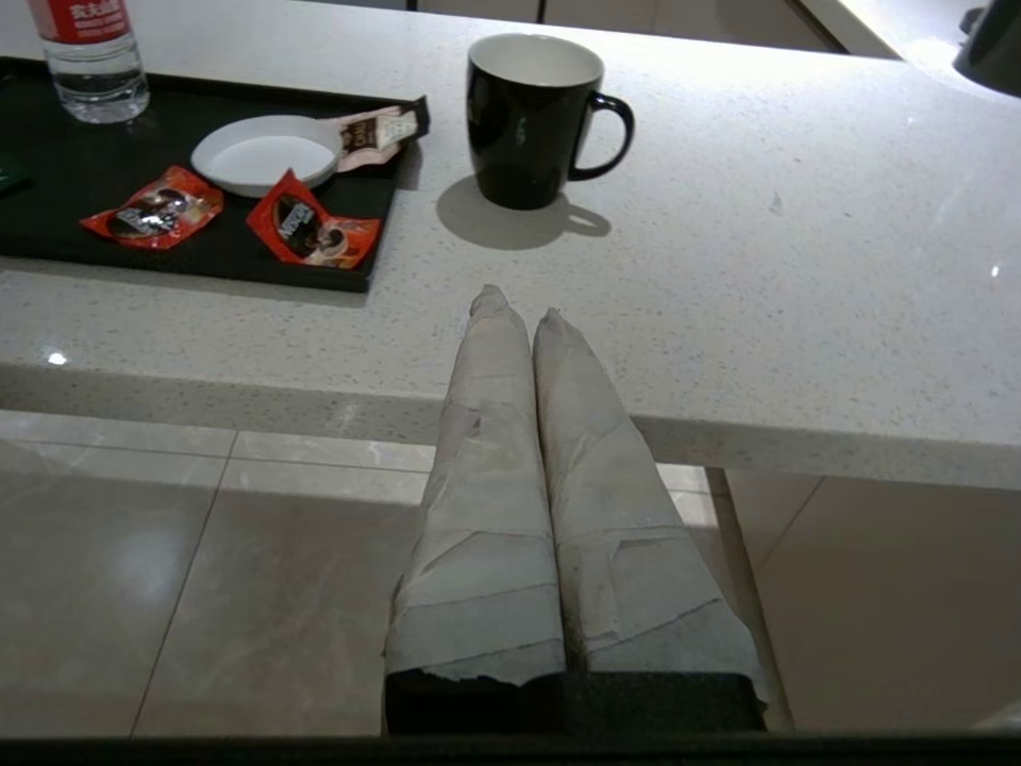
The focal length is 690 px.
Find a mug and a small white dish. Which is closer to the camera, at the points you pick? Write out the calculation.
Mug: pixel (546, 110), depth ≈ 40.1 cm
Small white dish: pixel (248, 152), depth ≈ 45.5 cm
Comparison: 40.1 < 45.5
Answer: mug
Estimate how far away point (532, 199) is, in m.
0.450
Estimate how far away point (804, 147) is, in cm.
55.5
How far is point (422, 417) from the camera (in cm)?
34.8
